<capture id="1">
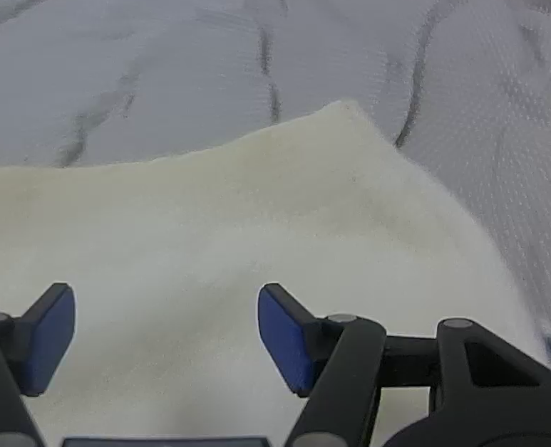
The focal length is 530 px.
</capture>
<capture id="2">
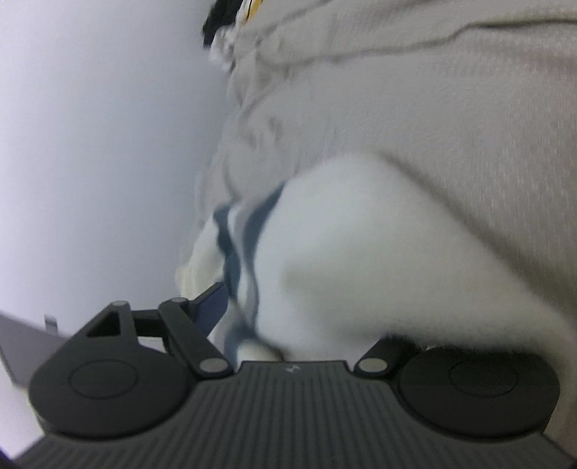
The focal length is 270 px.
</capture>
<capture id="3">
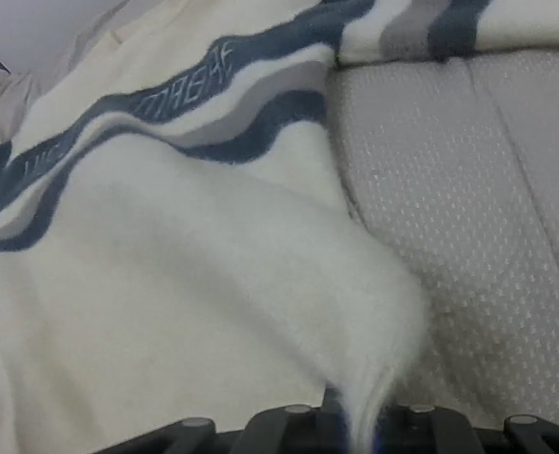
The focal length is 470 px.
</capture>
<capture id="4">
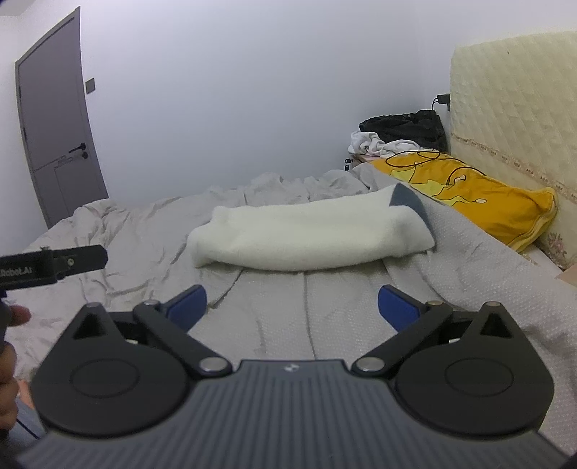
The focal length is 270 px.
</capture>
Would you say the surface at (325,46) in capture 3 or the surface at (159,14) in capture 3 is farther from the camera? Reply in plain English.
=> Looking at the surface at (325,46) in capture 3 and the surface at (159,14) in capture 3, the one further back is the surface at (159,14) in capture 3.
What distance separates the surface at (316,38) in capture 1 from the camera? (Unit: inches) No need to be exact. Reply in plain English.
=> The scene depth at the surface at (316,38) in capture 1 is 17 inches.
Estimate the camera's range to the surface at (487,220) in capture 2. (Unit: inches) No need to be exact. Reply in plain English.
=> From the lens, the surface at (487,220) in capture 2 is about 4 inches away.
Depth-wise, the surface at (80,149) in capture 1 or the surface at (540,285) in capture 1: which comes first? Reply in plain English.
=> Looking at the surface at (80,149) in capture 1 and the surface at (540,285) in capture 1, the camera sits closer to the surface at (540,285) in capture 1.
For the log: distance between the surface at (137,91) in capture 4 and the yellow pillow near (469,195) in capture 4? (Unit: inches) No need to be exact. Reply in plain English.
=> A string stretched from the surface at (137,91) in capture 4 to the yellow pillow near (469,195) in capture 4 would measure 68 inches.
